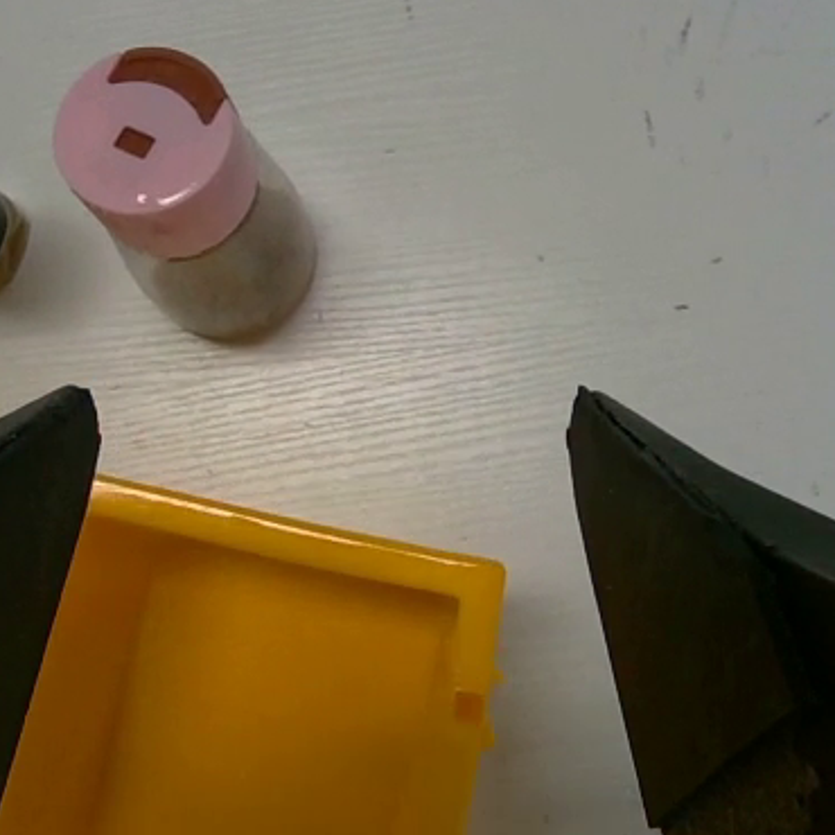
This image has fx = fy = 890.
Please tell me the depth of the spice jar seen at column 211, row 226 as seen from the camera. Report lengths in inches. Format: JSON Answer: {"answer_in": 9.2}
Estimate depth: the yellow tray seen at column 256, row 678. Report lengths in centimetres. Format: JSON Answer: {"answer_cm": 28.7}
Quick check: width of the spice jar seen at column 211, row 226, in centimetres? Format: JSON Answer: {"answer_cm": 4.6}
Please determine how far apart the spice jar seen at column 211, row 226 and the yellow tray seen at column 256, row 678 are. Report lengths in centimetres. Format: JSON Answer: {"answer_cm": 15.1}
